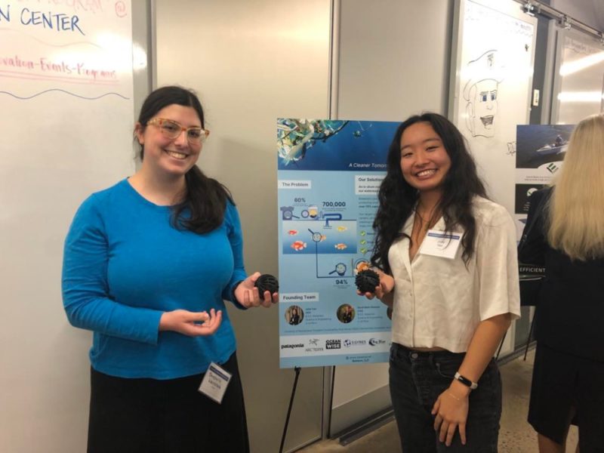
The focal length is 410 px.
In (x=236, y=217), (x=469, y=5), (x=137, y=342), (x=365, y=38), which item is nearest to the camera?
(x=137, y=342)

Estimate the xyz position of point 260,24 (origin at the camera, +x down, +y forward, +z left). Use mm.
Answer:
(-916, 1858, 187)

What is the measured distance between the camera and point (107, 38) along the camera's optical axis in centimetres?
149

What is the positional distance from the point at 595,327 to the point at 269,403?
150cm

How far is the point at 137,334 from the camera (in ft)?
3.54

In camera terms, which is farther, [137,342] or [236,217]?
[236,217]

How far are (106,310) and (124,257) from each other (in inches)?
5.7

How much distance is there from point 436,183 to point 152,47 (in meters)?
1.19

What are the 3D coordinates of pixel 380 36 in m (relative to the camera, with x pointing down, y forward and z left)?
(-1.05, 2.26, -0.44)

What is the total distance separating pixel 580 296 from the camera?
156cm

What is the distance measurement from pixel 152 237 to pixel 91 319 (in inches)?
10.3

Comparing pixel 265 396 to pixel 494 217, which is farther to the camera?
pixel 265 396

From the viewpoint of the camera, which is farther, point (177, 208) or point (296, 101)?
point (296, 101)

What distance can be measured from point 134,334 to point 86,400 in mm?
705

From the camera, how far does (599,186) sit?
1514 mm

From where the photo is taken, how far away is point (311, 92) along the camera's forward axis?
2.04 metres

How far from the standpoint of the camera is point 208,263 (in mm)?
1210

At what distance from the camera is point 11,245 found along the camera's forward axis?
1.38m

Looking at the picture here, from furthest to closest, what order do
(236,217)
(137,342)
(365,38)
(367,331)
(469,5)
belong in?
(469,5)
(365,38)
(367,331)
(236,217)
(137,342)

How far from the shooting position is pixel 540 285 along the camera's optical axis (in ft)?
5.92

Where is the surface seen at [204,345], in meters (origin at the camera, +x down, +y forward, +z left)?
(0.36, 1.24, 0.29)

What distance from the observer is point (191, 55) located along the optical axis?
169 cm

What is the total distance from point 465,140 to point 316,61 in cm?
99
